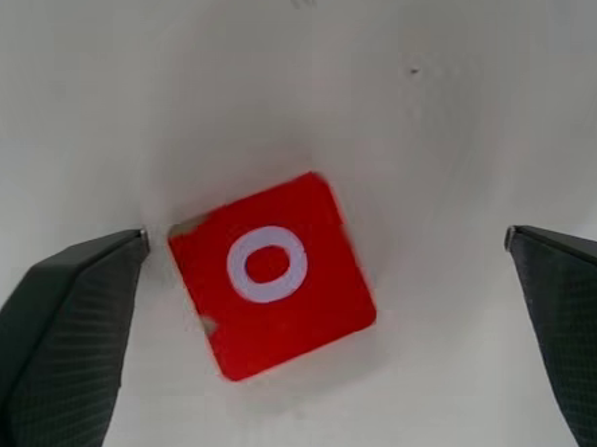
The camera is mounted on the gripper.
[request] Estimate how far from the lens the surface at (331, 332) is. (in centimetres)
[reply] About 10.3cm.
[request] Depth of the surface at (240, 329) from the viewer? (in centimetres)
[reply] About 10.2cm.
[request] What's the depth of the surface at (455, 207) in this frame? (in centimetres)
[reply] About 11.9cm.
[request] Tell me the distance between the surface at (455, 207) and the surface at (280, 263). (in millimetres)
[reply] About 44mm.
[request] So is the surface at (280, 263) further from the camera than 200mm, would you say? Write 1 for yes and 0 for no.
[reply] 0
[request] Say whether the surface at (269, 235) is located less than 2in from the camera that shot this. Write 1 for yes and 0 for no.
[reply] 0
